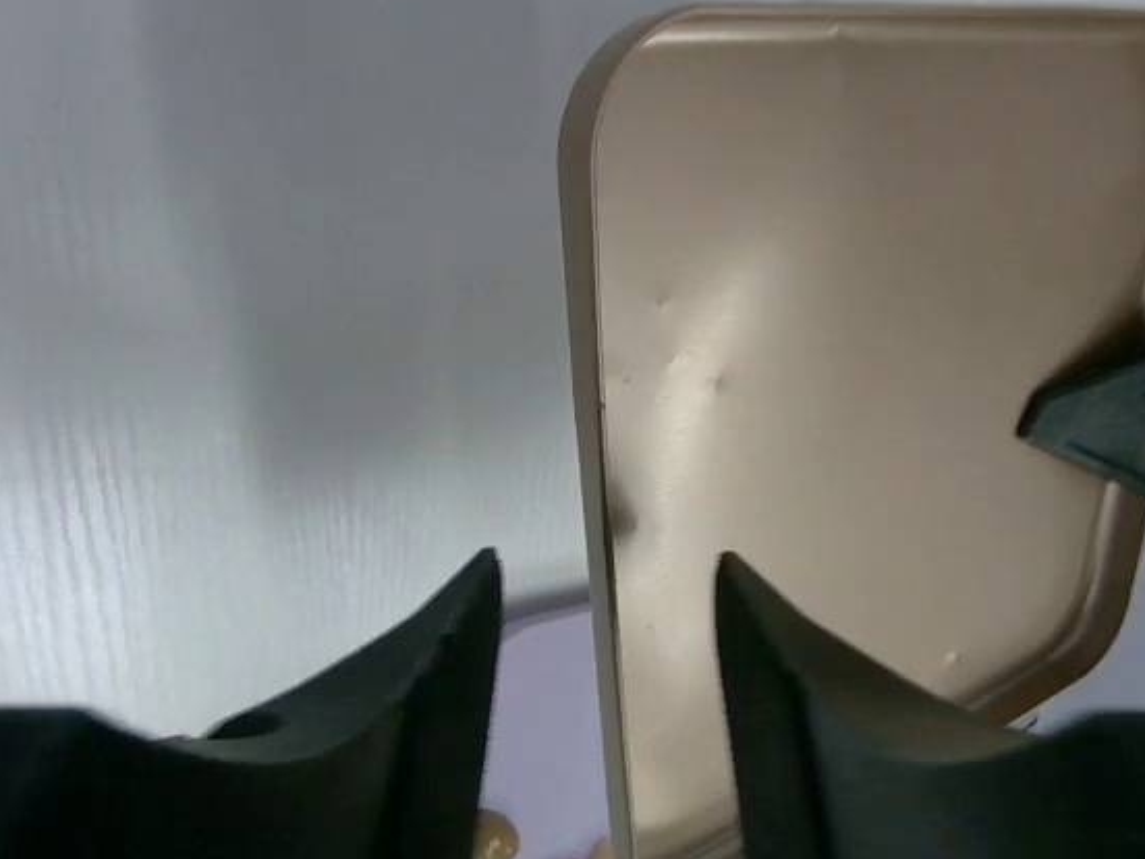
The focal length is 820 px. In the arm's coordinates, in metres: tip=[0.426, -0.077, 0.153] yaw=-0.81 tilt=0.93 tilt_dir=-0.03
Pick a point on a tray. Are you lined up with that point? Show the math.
Tray: at (855, 225)
Spot straight below the gripper: (606, 567)
Gap right in the image ~ 0.061 m
Gap up in the image ~ 0.061 m
Image right, in the arm's axes = (cos(yaw), sin(yaw)) = (cos(-0.81), sin(-0.81)) = (0.689, -0.724)
Image up, in the arm's axes = (-sin(yaw), cos(yaw)) = (0.724, 0.689)
Move = gap right * image right + gap up * image up = 0.061 * (0.689, -0.724) + 0.061 * (0.724, 0.689) = (0.086, -0.002) m
Target = tip + move = (0.426, -0.077) + (0.086, -0.002) = (0.512, -0.079) m
Length of the move = sqrt(0.086**2 + (-0.002)**2) = 0.086 m
Lined up (within 0.02 m)? 0.086 >= 0.02, so no
